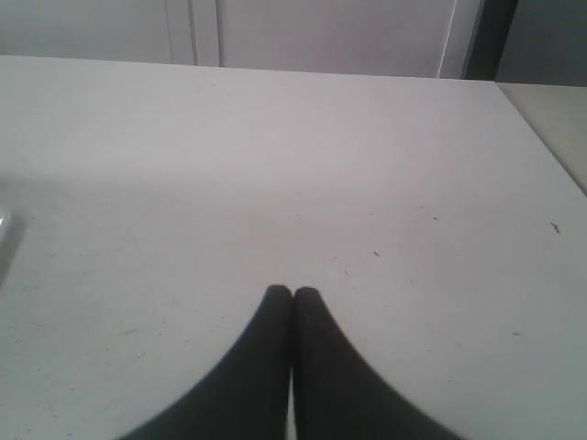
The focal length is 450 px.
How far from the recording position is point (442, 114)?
59.4 centimetres

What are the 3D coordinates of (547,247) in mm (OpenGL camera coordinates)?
(216, -40, -387)

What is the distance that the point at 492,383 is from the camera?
0.282 m

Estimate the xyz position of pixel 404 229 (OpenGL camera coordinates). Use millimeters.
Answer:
(99, -25, -400)

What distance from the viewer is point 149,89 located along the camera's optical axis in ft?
2.056

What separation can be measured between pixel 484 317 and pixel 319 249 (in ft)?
0.432

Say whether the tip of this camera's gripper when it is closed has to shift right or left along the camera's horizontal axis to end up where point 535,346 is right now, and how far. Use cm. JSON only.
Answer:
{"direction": "right", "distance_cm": 16.3}

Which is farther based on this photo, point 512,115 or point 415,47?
point 415,47

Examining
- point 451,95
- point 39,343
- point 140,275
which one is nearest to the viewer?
point 39,343

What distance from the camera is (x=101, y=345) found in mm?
295

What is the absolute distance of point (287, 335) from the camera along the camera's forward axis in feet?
0.300

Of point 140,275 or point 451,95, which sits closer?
point 140,275

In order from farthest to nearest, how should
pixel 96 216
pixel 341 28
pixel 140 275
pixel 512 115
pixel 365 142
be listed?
1. pixel 341 28
2. pixel 512 115
3. pixel 365 142
4. pixel 96 216
5. pixel 140 275

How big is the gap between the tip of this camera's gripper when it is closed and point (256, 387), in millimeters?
49

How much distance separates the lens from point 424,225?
1.326 feet

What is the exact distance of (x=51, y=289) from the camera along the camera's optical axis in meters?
0.331

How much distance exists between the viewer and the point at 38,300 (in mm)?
323

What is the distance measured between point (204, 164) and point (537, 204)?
0.331 m

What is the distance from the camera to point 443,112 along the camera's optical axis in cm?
59.7

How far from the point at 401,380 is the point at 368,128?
0.339 meters

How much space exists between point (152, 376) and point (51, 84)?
0.504m

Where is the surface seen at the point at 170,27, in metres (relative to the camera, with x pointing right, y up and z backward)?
(-0.258, 0.368, -0.964)

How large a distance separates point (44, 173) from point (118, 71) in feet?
0.918

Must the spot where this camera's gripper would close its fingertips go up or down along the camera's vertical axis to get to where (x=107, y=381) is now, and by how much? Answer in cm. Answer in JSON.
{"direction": "down", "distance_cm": 7.7}

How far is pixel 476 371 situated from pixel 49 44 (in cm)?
109.9

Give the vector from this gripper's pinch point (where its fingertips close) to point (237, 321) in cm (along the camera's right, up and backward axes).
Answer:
(-3.7, -5.1, -19.3)
